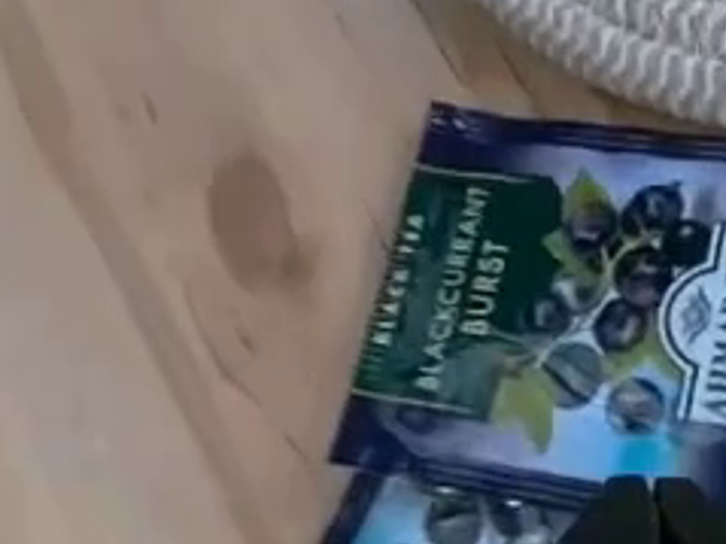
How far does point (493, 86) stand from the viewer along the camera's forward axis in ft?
0.587

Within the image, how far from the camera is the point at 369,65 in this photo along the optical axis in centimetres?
19.3

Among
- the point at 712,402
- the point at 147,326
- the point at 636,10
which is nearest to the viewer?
the point at 712,402

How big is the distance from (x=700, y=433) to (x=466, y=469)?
3.7 cm

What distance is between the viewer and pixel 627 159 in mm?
160

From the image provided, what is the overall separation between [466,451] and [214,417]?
53 mm

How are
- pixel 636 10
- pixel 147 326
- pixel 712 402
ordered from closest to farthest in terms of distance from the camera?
pixel 712 402
pixel 636 10
pixel 147 326

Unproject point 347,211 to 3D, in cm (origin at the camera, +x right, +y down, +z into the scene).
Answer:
(-0.2, -1.1, 18.6)

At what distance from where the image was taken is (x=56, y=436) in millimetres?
201

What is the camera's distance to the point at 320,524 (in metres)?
0.170

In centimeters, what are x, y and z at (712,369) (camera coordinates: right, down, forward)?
(5.2, 1.4, 14.1)

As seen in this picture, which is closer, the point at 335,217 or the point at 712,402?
the point at 712,402

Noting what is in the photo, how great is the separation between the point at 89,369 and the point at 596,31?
0.114 metres

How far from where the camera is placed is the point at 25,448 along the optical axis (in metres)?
0.204

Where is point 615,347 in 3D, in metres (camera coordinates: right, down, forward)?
(0.039, 0.012, 0.149)

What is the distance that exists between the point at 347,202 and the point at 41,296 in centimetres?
6.8

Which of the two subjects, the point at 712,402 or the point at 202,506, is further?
the point at 202,506

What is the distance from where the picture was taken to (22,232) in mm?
220

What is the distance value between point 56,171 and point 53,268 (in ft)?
0.069

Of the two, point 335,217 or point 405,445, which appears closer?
point 405,445

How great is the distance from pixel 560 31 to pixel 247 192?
6.7 centimetres

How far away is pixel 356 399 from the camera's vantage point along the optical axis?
168 mm

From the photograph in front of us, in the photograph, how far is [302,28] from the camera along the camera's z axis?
203 mm
